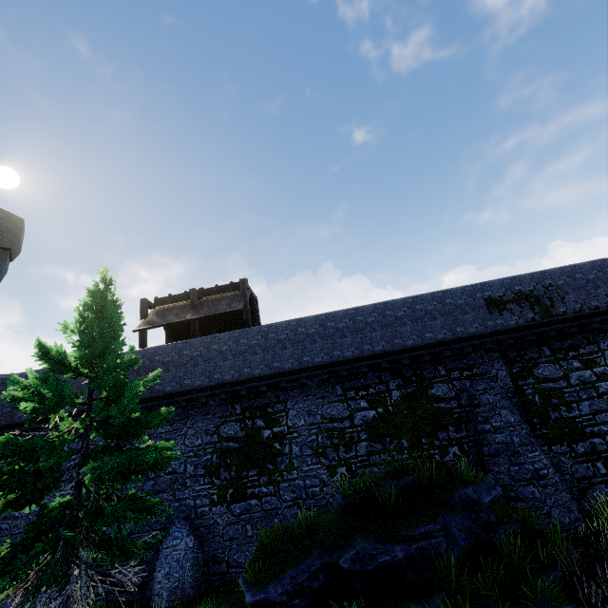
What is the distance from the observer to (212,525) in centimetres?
1324

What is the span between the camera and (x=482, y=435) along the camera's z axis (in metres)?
13.1

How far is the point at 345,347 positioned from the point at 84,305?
10.6 meters

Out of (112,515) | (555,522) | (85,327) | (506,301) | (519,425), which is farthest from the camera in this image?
(506,301)

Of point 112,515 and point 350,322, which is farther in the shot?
point 350,322

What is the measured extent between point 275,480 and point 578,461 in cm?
1287

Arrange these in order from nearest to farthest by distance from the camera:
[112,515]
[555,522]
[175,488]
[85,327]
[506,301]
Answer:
[112,515], [85,327], [555,522], [175,488], [506,301]

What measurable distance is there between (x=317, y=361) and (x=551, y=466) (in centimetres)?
1008

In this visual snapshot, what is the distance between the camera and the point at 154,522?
13.5 meters

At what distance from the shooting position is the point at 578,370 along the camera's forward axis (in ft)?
45.9

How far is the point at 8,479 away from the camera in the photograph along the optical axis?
20.5ft

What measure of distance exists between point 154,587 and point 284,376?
9.51m

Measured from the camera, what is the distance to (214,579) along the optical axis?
495 inches

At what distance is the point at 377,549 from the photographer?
7.62 metres

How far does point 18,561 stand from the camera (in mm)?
5629

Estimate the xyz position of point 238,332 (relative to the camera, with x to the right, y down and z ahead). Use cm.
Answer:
(-336, 145, 1569)

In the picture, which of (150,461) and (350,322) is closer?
(150,461)

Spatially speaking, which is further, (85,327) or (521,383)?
(521,383)

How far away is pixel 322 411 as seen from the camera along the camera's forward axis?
14.4 meters

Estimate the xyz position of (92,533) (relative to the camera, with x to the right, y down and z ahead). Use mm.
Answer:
(-5174, 5616, 7441)

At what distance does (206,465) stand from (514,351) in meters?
15.4

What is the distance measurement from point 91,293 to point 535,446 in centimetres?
1703

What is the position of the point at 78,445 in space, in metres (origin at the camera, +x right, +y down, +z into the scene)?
(-11.12, 6.95, 14.98)
